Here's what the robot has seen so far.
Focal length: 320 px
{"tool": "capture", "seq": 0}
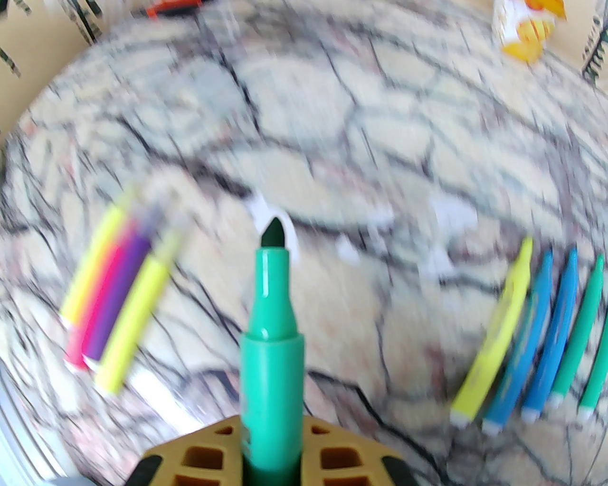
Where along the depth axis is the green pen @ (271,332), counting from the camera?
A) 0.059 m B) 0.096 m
A) 0.059 m
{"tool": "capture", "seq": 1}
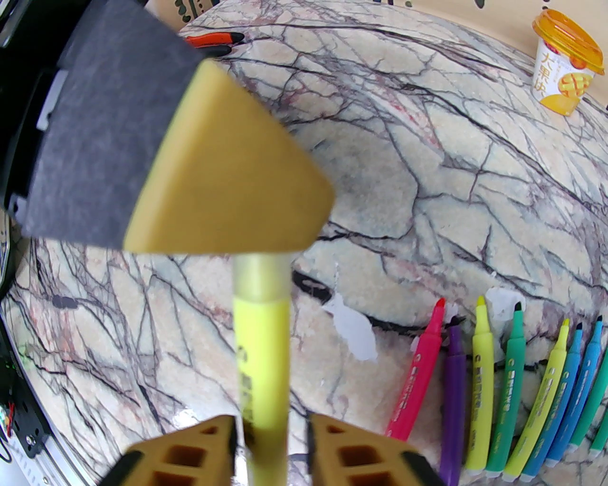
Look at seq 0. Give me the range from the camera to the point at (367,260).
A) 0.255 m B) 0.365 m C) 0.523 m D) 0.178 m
D) 0.178 m
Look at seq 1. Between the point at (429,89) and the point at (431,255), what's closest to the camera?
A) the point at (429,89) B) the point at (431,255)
B) the point at (431,255)
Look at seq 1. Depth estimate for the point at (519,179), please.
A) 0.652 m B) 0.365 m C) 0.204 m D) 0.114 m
C) 0.204 m
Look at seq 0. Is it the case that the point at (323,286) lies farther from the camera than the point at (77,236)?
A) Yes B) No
B) No
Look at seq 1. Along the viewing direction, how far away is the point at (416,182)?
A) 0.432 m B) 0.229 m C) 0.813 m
B) 0.229 m
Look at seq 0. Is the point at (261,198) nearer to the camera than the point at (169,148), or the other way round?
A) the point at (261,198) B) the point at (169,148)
A) the point at (261,198)
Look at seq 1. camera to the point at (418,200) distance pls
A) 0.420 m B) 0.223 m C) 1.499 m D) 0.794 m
B) 0.223 m
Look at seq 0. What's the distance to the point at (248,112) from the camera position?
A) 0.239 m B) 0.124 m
A) 0.239 m
